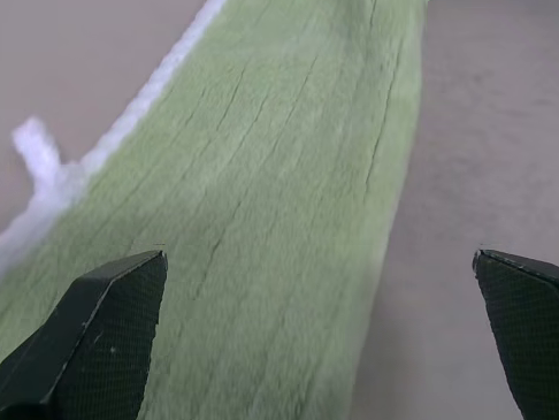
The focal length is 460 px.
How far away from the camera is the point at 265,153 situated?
173 millimetres

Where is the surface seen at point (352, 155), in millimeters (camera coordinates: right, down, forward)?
(28, -21, 176)

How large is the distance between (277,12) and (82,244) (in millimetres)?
155

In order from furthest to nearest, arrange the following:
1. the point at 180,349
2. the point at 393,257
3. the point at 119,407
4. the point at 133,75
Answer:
the point at 133,75 > the point at 393,257 > the point at 180,349 > the point at 119,407

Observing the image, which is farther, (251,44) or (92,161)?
(251,44)

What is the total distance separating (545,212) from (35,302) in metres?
0.183

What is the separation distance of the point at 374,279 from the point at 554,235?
7.8cm

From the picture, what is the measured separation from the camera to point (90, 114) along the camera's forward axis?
185mm

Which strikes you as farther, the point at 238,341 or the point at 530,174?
the point at 530,174

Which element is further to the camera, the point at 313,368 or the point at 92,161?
the point at 92,161

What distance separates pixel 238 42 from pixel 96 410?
18.7 centimetres

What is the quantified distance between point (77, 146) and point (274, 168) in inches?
2.99

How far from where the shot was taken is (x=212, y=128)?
18.1 centimetres

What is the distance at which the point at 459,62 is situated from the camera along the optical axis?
22.1 cm

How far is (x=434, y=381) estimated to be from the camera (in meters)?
0.131

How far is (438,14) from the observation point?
0.242 m

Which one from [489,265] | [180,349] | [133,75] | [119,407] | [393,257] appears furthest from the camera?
[133,75]

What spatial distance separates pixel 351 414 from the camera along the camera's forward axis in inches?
4.74

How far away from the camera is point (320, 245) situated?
15.0 centimetres

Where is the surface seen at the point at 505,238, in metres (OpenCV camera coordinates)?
(0.084, 0.011, 0.167)

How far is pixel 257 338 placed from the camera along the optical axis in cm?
12.6

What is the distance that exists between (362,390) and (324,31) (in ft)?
0.549

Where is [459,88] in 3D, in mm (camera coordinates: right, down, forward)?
(83, -56, 210)
